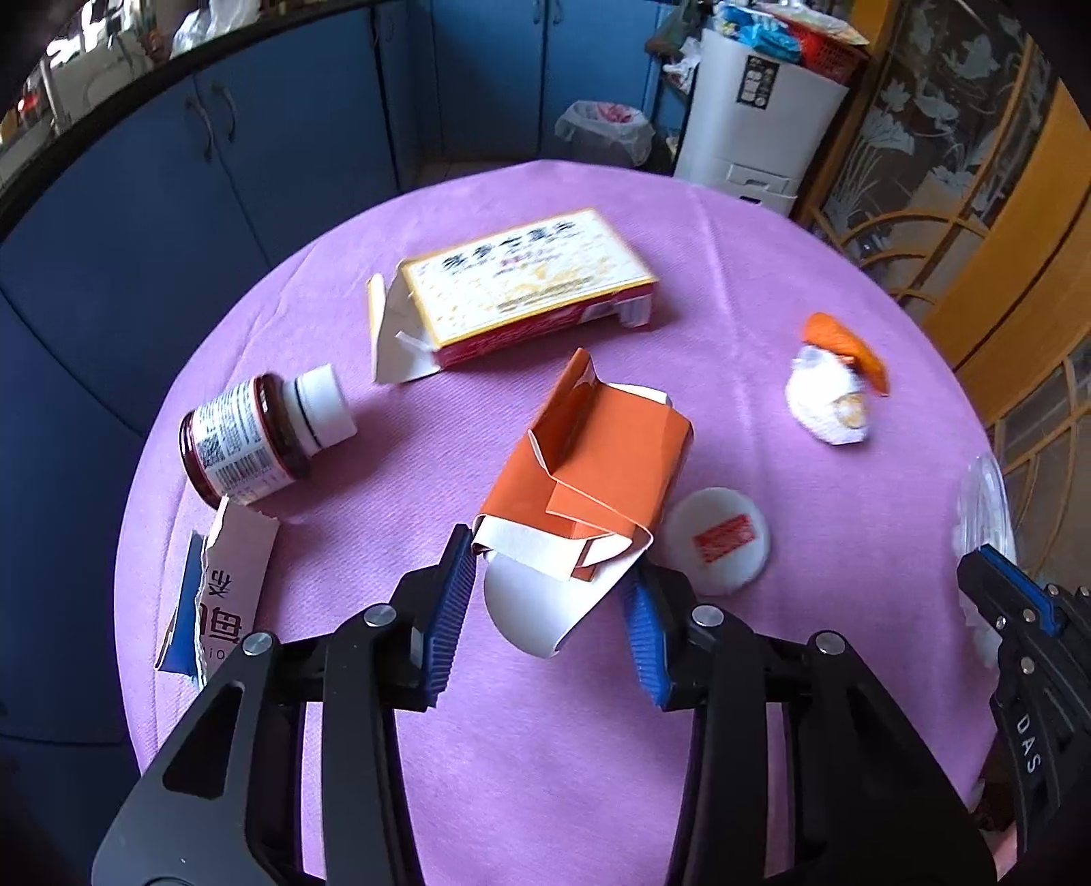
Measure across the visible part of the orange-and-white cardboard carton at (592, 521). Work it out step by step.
Physical size: about 4.0 cm
Opposite edges: (502, 469), (644, 551)
Size in the image = sqrt((644 - 502)^2 + (551 - 469)^2) = 164 px
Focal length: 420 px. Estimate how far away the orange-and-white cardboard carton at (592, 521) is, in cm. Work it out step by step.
Depth = focal length * physical size / size in the image = 420 * 4.0 / 164 = 10.2 cm
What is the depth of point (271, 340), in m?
0.185
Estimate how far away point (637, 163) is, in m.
1.160
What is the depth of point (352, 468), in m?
0.155
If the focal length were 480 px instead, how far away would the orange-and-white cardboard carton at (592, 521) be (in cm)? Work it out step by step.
Depth = focal length * physical size / size in the image = 480 * 4.0 / 164 = 11.7 cm
